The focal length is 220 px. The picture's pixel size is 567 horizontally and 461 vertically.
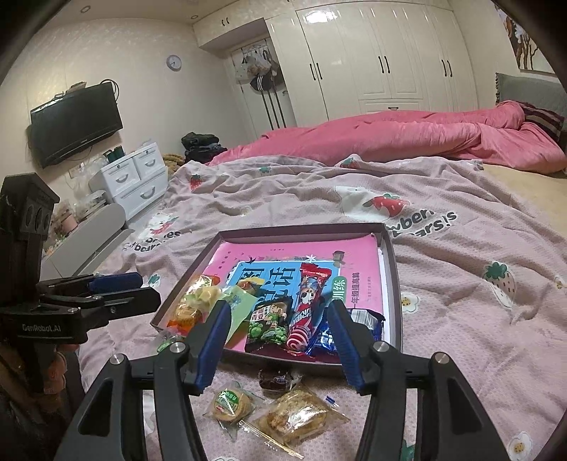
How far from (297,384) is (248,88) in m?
3.649

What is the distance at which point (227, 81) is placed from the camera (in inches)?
100.78

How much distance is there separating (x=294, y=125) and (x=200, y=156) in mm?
1680

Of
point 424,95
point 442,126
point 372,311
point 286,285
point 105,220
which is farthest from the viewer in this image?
point 424,95

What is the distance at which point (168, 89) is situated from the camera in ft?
5.418

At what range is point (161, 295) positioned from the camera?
34.5cm

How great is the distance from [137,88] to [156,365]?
93.85 inches

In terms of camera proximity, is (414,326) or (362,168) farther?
(362,168)

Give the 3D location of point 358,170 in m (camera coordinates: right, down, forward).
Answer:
(0.199, -0.198, 0.509)

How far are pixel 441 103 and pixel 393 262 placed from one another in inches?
107.76

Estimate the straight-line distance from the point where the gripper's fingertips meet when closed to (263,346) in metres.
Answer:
0.100

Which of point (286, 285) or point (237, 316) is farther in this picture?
point (286, 285)

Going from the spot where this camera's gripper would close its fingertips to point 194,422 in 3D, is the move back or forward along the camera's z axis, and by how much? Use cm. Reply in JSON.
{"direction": "back", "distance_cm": 8.5}

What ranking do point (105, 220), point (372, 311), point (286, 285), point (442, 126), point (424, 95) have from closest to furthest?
point (372, 311) < point (286, 285) < point (442, 126) < point (105, 220) < point (424, 95)

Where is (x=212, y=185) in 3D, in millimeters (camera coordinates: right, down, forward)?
(-224, -205, 671)

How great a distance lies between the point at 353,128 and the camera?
0.724 metres

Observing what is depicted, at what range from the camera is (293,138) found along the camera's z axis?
0.761 m

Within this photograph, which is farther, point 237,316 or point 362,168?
point 362,168

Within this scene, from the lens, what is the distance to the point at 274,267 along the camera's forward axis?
13.16 inches

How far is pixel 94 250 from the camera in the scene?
3.033ft

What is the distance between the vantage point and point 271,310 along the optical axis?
234mm

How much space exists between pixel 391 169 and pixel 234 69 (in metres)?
3.388

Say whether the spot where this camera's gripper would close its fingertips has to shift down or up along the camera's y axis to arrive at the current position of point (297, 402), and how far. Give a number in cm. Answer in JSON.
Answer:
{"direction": "down", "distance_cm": 9.7}

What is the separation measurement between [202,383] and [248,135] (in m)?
3.699

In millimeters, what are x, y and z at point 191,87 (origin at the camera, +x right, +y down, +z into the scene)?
(-1085, -1958, 1952)

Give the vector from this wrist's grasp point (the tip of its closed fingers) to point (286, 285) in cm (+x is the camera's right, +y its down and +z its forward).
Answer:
(0.6, 1.4, 16.7)

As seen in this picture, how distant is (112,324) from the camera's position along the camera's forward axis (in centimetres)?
29.7
